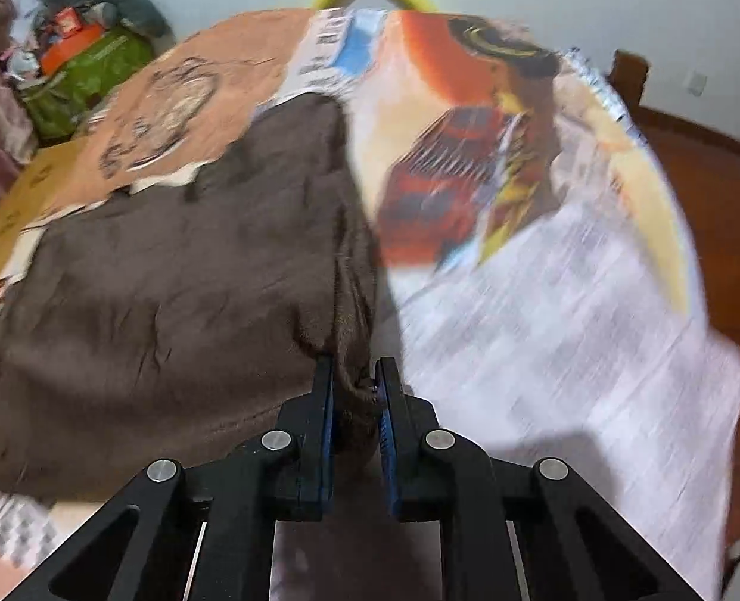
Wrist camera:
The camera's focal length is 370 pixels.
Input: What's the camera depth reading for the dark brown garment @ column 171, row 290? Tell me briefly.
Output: Looking through the camera, the dark brown garment @ column 171, row 290 is about 15.6 cm away.
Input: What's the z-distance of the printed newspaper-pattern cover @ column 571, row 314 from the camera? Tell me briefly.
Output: The printed newspaper-pattern cover @ column 571, row 314 is at a depth of 13.3 cm.
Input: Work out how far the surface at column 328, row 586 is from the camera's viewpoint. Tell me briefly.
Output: The surface at column 328, row 586 is at a depth of 10.3 cm.
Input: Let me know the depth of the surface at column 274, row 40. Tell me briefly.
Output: In this image, the depth of the surface at column 274, row 40 is roughly 43.2 cm.
